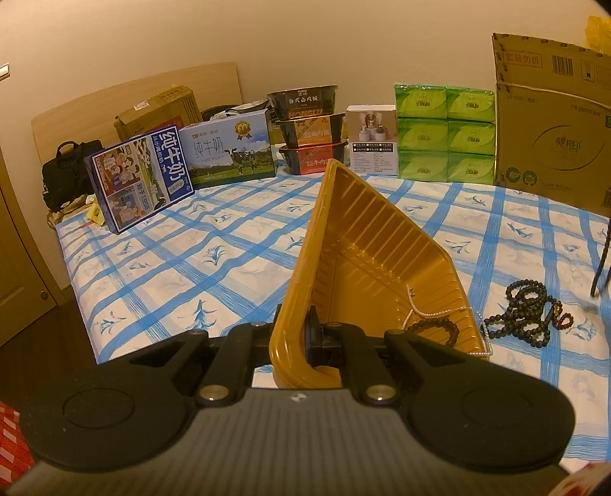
<question>Compute the depth of the spot at pixel [342, 478] in camera coordinates. I need it in inches.</question>
<answer>1.3 inches.</answer>
<question>Would you say the golden plastic tray located at [366, 244] lies more than 5.6 inches from where the camera is?</question>
<answer>Yes.</answer>
<question>Give a pixel on a blue-checked sheet, and its distance along the optical axis in inches.</question>
<answer>[190, 260], 19.0 inches</answer>
